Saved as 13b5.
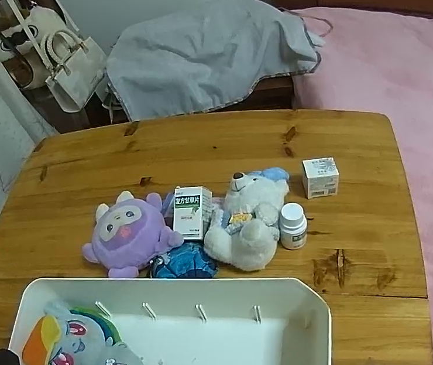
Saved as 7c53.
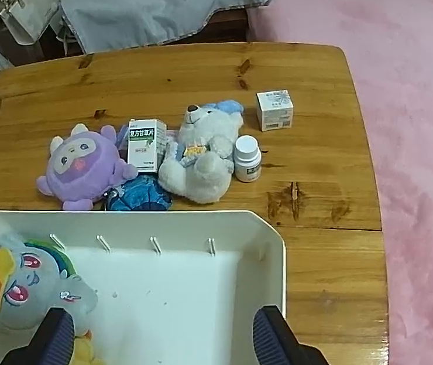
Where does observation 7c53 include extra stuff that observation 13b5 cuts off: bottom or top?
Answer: bottom
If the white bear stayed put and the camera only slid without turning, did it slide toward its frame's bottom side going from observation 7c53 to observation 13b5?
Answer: no
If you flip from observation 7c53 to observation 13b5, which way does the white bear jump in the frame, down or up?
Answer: down
